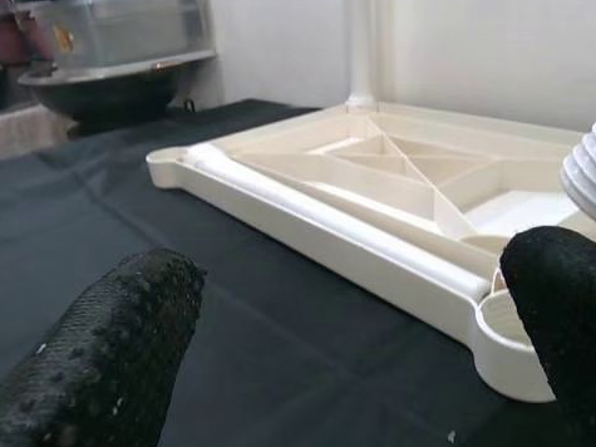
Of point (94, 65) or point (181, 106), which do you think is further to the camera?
point (181, 106)

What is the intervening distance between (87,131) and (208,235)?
69.8 centimetres

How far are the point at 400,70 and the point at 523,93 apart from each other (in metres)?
0.199

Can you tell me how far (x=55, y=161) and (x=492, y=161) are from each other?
2.094 feet

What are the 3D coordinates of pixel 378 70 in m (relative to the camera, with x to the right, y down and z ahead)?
(0.130, -0.247, 0.807)

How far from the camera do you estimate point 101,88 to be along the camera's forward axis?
1007mm

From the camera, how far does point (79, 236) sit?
529 mm

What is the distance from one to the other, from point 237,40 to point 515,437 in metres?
0.958

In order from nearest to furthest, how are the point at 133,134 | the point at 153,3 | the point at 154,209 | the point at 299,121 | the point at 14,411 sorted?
the point at 14,411 < the point at 154,209 < the point at 299,121 < the point at 133,134 < the point at 153,3

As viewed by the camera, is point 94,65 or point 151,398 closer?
point 151,398

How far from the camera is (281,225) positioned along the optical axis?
1.514 feet

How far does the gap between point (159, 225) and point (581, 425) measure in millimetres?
497

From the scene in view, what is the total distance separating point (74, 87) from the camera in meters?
0.995

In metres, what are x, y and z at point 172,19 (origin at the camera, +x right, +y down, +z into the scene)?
(-0.258, -0.421, 1.046)

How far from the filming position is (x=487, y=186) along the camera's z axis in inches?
19.94

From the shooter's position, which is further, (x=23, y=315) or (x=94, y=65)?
(x=94, y=65)

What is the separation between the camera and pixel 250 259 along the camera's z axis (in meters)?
0.444

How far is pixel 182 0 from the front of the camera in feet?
3.424

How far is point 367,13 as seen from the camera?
782 millimetres

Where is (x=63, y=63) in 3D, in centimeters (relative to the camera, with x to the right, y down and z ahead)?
(-50.3, -34.4, 109.9)

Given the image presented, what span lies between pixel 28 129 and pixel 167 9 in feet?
1.604

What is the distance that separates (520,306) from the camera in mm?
96

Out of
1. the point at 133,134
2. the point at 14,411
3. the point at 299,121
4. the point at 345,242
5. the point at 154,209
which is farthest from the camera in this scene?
the point at 133,134
